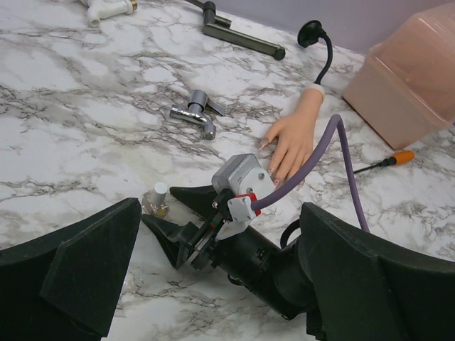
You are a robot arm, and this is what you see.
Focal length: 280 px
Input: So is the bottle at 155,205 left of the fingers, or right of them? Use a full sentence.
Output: In the photo, the bottle at 155,205 is found to the left of the gripper.
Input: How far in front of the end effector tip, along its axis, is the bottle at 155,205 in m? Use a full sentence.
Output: Counting only the direction the gripper points, the bottle at 155,205 is ahead of the jaw tips by 0.103 meters.
